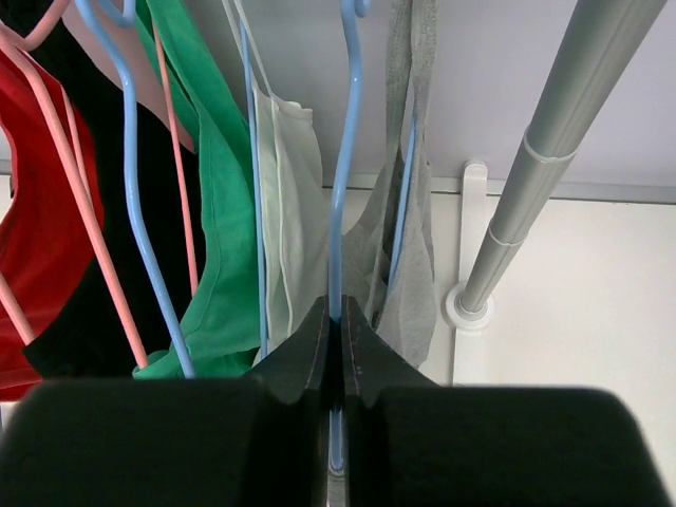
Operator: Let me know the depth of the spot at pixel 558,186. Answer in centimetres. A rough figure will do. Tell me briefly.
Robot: Roughly 53 centimetres.
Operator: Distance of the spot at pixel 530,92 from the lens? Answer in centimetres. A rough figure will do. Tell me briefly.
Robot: The depth is 40 centimetres.
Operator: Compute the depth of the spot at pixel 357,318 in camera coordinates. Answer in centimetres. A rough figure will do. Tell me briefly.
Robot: Estimated at 12 centimetres.
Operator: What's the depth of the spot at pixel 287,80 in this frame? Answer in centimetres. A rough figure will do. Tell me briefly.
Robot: Maybe 42 centimetres.
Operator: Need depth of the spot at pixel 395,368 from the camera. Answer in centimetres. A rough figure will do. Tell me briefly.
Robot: Roughly 8 centimetres from the viewpoint.
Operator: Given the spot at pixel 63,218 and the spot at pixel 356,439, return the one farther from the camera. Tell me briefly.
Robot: It would be the spot at pixel 63,218.
